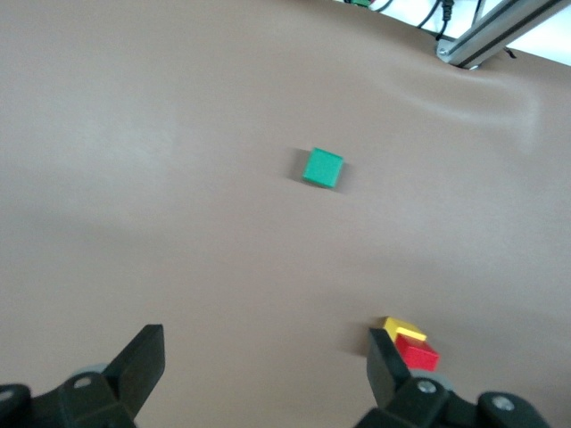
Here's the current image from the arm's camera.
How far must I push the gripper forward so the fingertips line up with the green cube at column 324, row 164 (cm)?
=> Roughly 37.7 cm
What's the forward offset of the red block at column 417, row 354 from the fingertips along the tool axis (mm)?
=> Roughly 326 mm
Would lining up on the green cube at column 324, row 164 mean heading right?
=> Yes
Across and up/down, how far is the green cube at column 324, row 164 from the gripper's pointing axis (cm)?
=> 6.5 cm to the right, 11.1 cm up
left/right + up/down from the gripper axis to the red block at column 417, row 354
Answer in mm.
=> 199 mm to the right, 167 mm down
